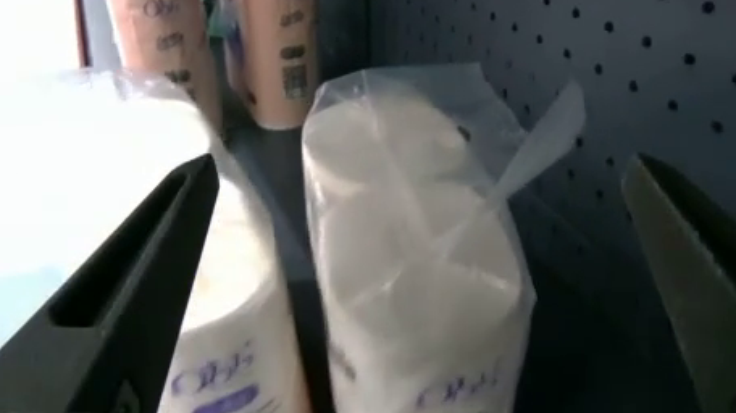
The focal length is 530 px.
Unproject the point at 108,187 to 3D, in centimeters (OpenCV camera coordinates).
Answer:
(-10.4, -0.8, 21.2)

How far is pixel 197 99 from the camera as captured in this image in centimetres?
46.3

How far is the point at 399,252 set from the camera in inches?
7.73

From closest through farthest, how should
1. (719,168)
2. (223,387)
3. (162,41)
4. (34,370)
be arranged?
(34,370) → (223,387) → (719,168) → (162,41)

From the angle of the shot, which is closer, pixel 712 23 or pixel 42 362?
pixel 42 362

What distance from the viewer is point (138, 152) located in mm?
230

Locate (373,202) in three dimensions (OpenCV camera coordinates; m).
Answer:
(0.003, -0.002, 0.216)

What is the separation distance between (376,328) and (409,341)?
0.040 feet

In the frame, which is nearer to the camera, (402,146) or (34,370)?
(34,370)

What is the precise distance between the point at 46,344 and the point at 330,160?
172 millimetres

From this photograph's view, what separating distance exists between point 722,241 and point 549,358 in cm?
26.3

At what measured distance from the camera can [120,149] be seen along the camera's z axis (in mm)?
230

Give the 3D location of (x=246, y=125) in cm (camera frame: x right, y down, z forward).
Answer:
(-12.5, -8.4, 54.2)

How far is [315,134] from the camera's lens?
0.828 feet

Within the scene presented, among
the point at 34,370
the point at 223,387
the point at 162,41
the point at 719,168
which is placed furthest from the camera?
the point at 162,41

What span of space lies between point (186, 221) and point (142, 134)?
0.152 m

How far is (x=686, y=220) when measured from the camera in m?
0.094

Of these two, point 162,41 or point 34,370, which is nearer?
point 34,370

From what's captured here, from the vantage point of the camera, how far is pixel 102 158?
0.224 metres

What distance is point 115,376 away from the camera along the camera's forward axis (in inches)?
3.04

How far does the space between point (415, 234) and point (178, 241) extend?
11.0cm

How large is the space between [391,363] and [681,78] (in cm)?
20.4

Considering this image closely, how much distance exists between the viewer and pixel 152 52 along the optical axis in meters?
0.419
